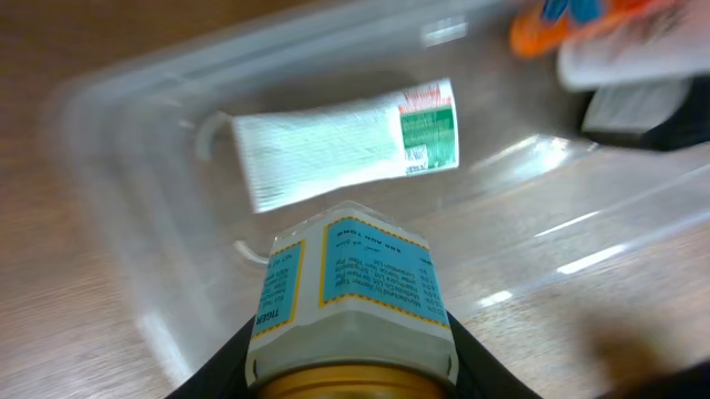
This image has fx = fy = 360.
<question>closer to camera: point (353, 272) or point (184, 242)? Return JSON.</question>
<answer>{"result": "point (353, 272)"}</answer>
<question>Point (179, 204) and point (629, 348): which of them is farther from the lens? Return JSON.</question>
<answer>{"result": "point (629, 348)"}</answer>
<question>Depth reading at point (501, 36) (millimetres)? Return JSON.</question>
<answer>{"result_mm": 241}</answer>
<question>Say how far point (629, 348) is from point (249, 364). Give it in millimetres. Return JSON.</question>
<answer>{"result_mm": 374}</answer>
